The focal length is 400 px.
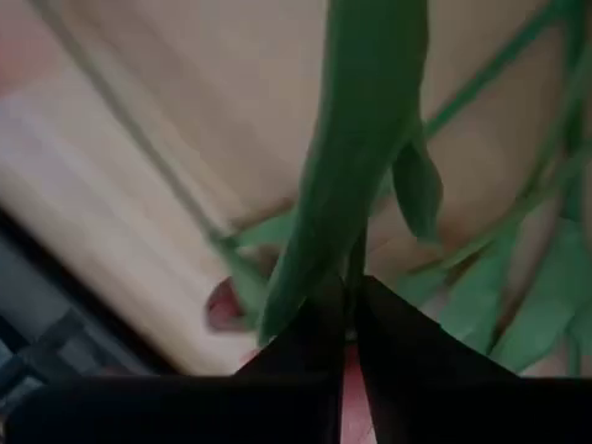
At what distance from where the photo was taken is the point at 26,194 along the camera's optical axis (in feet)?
1.08

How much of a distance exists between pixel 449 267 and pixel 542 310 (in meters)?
0.04

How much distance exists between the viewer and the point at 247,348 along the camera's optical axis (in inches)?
11.50

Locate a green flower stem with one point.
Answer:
(349,185)

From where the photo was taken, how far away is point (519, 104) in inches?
4.61

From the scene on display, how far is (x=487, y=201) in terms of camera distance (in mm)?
139

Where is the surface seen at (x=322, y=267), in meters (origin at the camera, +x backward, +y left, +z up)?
(-0.106, -0.007, -0.012)

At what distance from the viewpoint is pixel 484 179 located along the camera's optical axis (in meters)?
0.14

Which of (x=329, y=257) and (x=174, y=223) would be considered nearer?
(x=329, y=257)

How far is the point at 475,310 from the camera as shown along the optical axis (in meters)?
0.16

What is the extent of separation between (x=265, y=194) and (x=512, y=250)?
0.364 ft

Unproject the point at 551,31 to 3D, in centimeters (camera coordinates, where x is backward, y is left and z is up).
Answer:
(-10.3, -6.9, 5.2)

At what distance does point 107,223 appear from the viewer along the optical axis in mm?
291

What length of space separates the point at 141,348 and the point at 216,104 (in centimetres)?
28.0

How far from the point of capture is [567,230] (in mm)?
128

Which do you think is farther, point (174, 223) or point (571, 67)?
point (174, 223)

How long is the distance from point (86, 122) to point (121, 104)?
0.126 feet

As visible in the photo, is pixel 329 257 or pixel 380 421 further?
pixel 329 257
